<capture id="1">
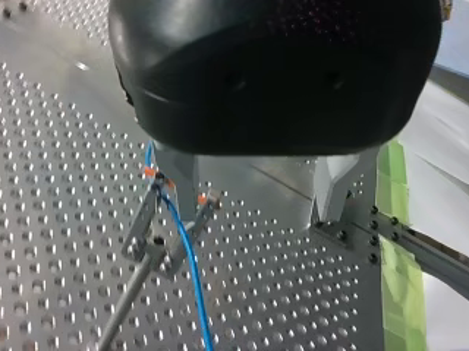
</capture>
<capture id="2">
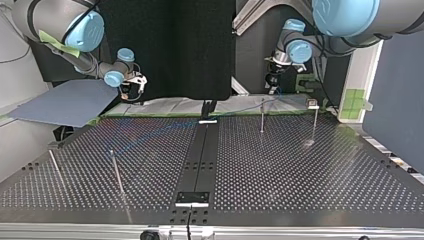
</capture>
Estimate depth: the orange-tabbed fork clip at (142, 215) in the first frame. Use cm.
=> Approximately 21.3 centimetres.
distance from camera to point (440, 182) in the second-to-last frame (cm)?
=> Approximately 71.6 centimetres.
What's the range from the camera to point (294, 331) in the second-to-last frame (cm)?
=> Approximately 37.6 centimetres.
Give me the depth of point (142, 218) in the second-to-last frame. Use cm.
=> Approximately 21.3 centimetres.
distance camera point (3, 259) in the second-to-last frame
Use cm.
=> Approximately 31.0 centimetres.
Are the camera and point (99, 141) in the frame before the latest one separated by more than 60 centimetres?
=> No.
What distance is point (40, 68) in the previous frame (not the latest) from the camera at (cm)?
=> Approximately 47.8 centimetres.
